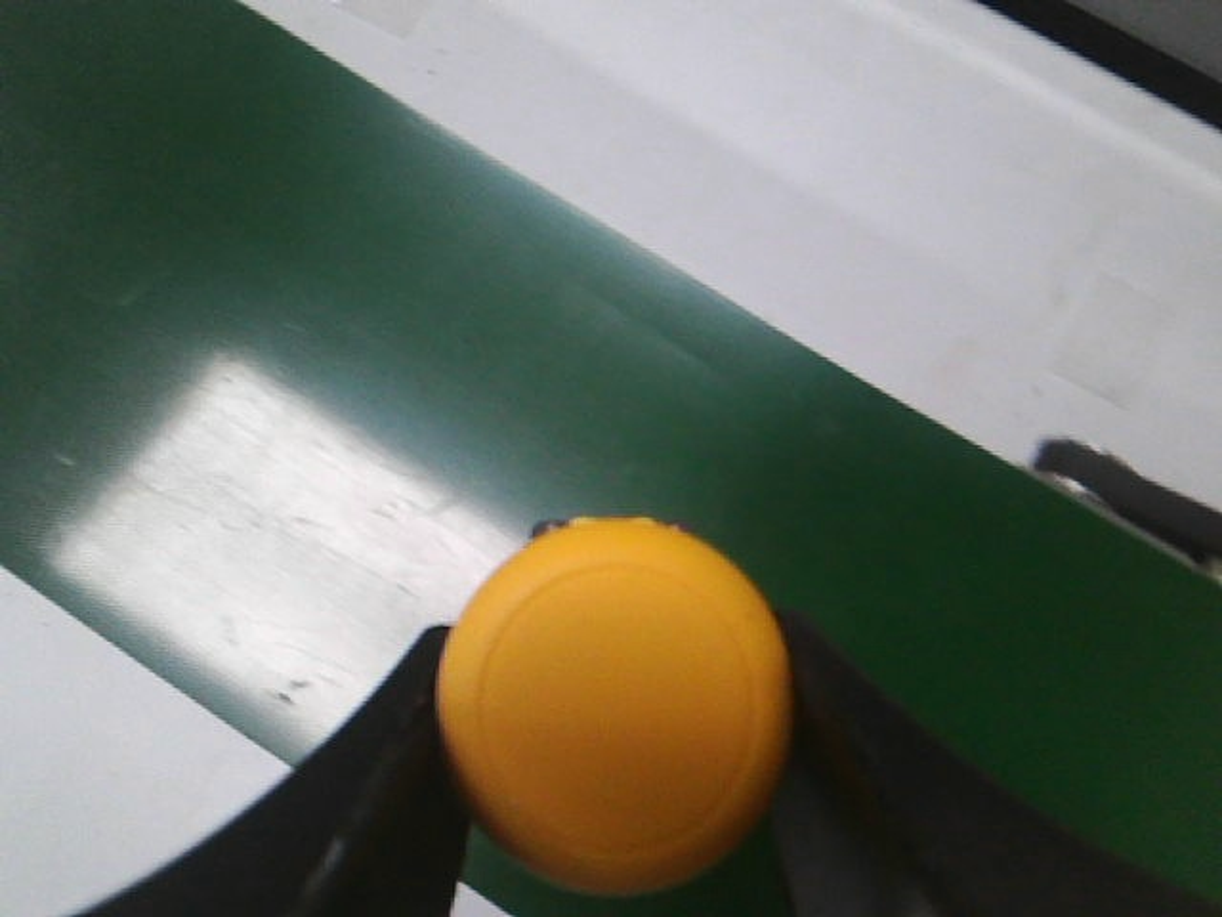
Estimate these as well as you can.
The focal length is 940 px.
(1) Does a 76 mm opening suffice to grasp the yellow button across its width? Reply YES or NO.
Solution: YES
